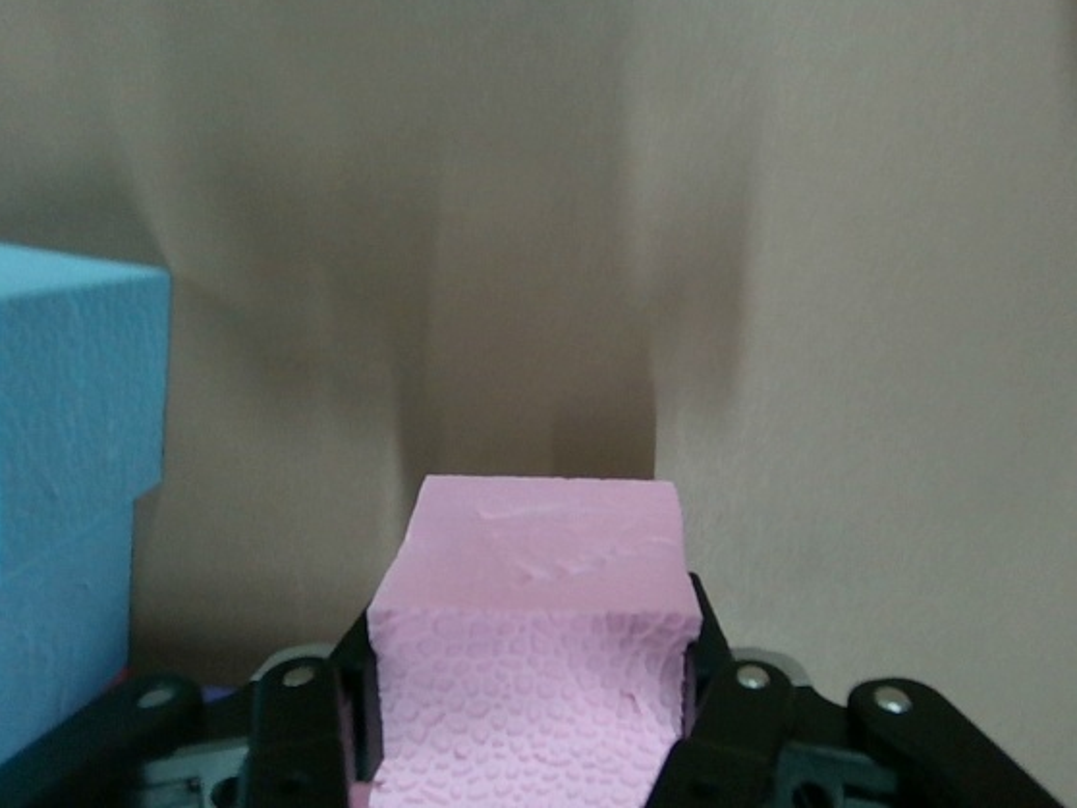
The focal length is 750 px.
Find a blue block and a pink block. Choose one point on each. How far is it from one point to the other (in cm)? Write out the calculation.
Blue block: at (68, 334), depth ≈ 15.8 cm
Pink block: at (535, 616), depth ≈ 12.0 cm
Difference across the image ≈ 11.2 cm
Depth difference = 15.8 - 12.0 = 3.8 cm
Distance = √(difference across the image² + depth difference²) = √(11.2² + 3.8²) = 11.8 cm
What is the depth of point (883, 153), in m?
0.18
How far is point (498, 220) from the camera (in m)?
0.19
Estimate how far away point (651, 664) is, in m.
0.12
